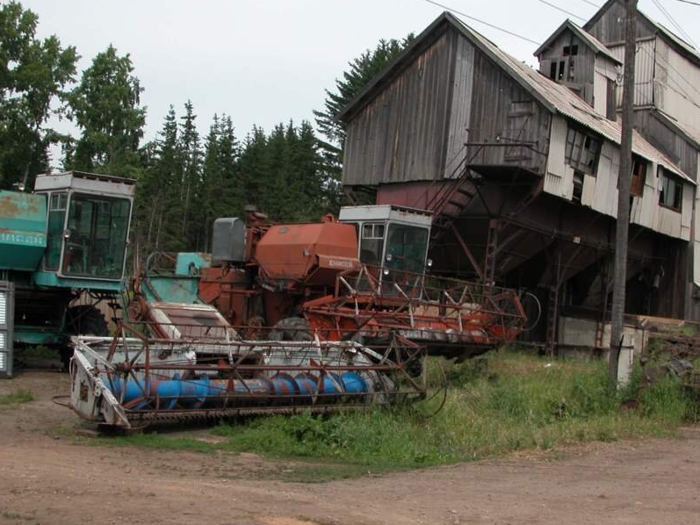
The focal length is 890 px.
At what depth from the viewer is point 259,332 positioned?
21.2 metres

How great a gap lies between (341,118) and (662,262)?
49.8 feet

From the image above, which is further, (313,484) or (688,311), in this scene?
(688,311)

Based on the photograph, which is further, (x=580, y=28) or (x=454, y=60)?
(x=580, y=28)

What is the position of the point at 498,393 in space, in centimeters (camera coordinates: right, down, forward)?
(294, 260, 1773)

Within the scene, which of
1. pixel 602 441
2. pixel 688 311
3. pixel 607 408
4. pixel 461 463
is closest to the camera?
pixel 461 463

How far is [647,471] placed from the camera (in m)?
12.2

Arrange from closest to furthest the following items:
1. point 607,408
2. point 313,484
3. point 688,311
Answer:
point 313,484 → point 607,408 → point 688,311

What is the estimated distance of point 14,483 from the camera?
28.2 feet

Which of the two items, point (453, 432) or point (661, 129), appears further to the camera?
point (661, 129)

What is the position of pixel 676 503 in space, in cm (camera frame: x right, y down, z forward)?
(365, 269, 1007)

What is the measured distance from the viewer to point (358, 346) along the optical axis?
15826mm

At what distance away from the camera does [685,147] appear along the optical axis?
3755cm

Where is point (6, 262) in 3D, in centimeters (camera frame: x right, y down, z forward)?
(-750, -1, 1920)

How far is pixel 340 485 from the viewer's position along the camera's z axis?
10.1 meters

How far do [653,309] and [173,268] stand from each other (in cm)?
2019

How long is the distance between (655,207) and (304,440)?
25443 mm

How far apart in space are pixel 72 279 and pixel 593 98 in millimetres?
23847

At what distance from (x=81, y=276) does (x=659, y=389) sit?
40.7 feet

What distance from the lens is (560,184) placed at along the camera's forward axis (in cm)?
2846

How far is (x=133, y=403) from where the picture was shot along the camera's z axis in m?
12.1

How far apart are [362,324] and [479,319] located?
3.73 metres

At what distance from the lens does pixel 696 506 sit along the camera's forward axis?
998 cm
